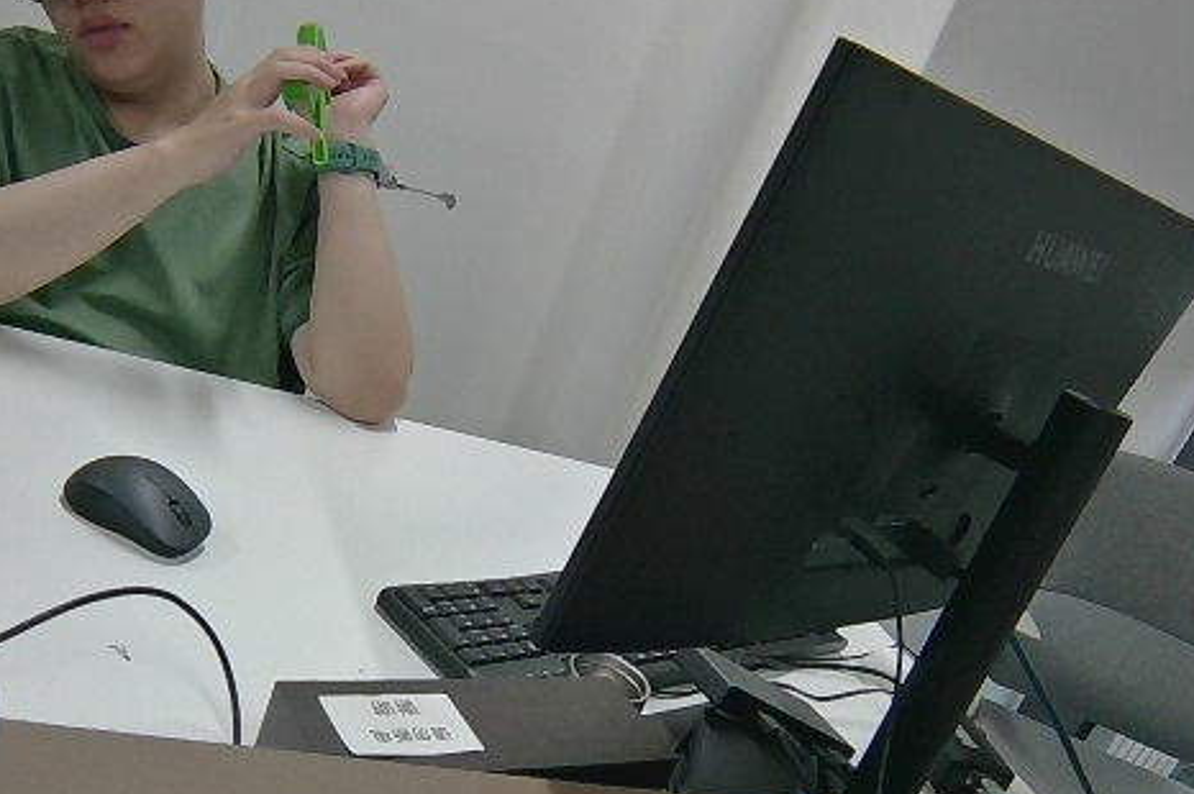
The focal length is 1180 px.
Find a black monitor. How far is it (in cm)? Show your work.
Pixel: (936, 283)
Edges: (771, 638), (1034, 140)
Size in the image = √((1034 − 771)² + (638 − 140)²) = 563 px
True size ≈ 31.0 cm
Depth = focal length × true size ÷ size in the image = 1180 × 31.0 ÷ 563 = 65.0 cm
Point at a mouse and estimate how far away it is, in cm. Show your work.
Pixel: (131, 498)
Edges: (74, 468), (208, 533)
Size in the image = √((208 − 74)² + (533 − 468)²) = 149 px
True size ≈ 10.2 cm
Depth = focal length × true size ÷ size in the image = 1180 × 10.2 ÷ 149 = 80.8 cm
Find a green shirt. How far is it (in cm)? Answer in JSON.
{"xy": [206, 288], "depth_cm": 116.1}
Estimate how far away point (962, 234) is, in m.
0.593
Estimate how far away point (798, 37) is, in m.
2.049
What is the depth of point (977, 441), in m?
0.704
